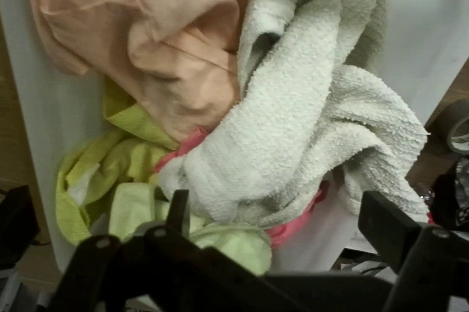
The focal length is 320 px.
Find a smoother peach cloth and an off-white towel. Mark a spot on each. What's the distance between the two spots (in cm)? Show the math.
Smoother peach cloth: pixel (159, 43), depth ~ 20.7 cm
Off-white towel: pixel (273, 150), depth ~ 20.5 cm
Gap across the image ~ 10.1 cm
Depth gap = 20.7 - 20.5 = 0.2 cm
Total distance = sqrt(gap across the image**2 + depth gap**2) = sqrt(10.1**2 + 0.2**2) = 10.1 cm
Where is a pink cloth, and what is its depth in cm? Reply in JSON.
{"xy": [192, 141], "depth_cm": 26.1}
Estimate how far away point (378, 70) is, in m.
0.238
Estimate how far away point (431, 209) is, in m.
0.682
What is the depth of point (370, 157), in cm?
23.0
